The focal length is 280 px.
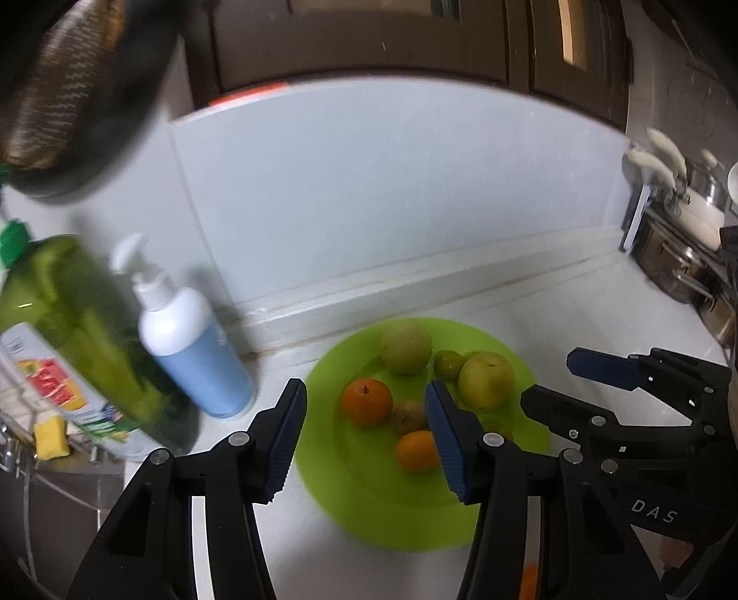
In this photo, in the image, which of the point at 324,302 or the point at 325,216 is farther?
the point at 324,302

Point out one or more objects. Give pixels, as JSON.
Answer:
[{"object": "green soap bottle", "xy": [78, 340]}]

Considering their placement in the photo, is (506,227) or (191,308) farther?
(506,227)

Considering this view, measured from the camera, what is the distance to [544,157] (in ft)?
0.845

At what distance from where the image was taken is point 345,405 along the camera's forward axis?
220 millimetres

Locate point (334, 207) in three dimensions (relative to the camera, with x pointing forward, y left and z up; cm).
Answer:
(23.8, 2.8, 9.3)

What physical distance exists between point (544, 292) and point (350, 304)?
274mm

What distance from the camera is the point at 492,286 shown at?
35.4 cm

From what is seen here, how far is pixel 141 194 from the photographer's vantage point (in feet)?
0.537

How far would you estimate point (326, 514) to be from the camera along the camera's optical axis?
0.179 meters

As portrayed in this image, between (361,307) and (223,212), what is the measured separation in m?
0.171

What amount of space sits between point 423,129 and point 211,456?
0.877 feet

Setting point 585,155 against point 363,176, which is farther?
point 585,155

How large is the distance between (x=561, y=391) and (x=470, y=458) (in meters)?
0.240

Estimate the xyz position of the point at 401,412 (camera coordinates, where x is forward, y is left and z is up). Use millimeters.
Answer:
(215, -28, -79)

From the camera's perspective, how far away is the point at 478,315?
32.2cm

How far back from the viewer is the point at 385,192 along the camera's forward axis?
0.243 m

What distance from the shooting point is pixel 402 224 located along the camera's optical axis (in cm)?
27.2
